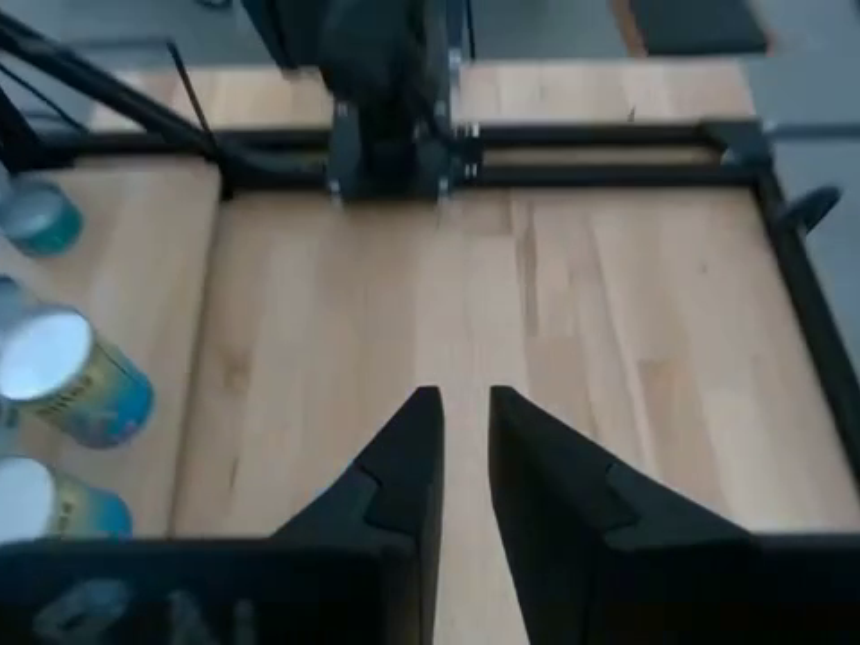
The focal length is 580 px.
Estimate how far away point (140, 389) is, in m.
0.428
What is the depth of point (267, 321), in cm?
52.8
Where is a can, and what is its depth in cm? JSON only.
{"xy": [56, 369], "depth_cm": 35.6}
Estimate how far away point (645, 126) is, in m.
0.602
